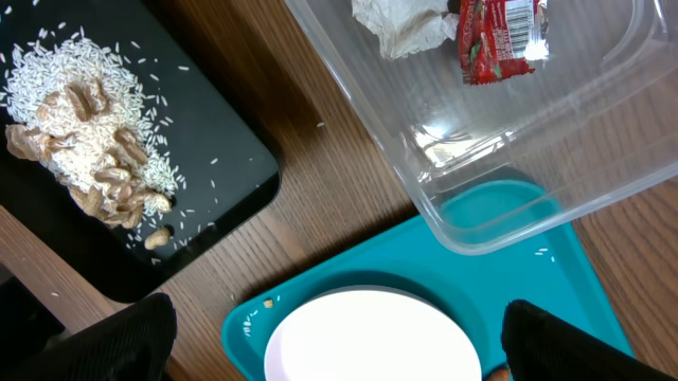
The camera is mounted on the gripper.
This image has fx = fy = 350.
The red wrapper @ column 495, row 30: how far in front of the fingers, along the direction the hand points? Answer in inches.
~5.7 in

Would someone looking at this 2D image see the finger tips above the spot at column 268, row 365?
yes

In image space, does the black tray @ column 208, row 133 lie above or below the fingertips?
above

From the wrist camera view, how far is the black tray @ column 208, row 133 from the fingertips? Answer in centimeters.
~20.4 cm

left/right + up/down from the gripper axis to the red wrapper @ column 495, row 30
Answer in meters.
0.089 m right; 0.069 m up

